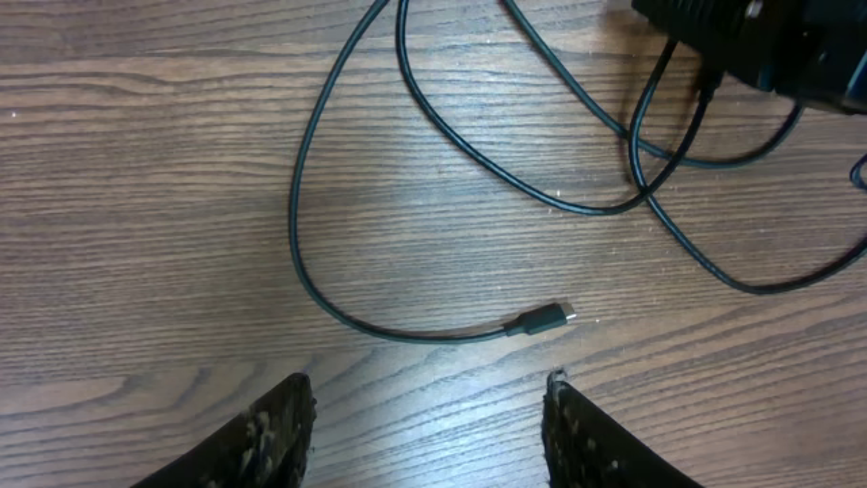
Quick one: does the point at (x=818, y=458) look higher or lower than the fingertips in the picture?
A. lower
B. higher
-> A.
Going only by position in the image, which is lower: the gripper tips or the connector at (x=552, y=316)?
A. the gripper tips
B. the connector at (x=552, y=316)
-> A.
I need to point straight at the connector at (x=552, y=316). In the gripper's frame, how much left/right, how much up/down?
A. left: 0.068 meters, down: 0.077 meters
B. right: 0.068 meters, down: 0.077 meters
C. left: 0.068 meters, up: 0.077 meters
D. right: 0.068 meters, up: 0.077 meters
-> B.
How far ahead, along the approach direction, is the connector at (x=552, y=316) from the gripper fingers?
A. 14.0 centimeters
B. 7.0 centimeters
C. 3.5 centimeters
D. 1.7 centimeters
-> A.
